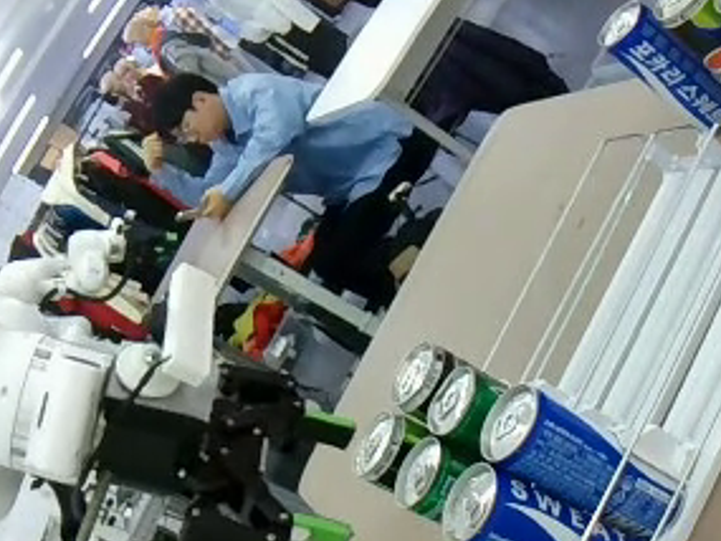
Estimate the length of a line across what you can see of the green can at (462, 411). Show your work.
True size ≈ 5.3 cm
Edge pixels: (447, 444), (480, 373)
Apparent size = √((480 - 447)² + (444 - 373)²) = 78 px
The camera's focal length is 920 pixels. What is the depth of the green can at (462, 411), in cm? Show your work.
Distance = focal length × true size / apparent size = 920 × 5.3 / 78 = 62.5 cm
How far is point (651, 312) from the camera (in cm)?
72.8
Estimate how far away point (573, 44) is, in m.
3.516
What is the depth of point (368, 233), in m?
2.857
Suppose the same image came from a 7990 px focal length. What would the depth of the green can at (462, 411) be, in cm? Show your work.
Distance = focal length × true size / apparent size = 7990 × 5.3 / 78 = 542.9 cm
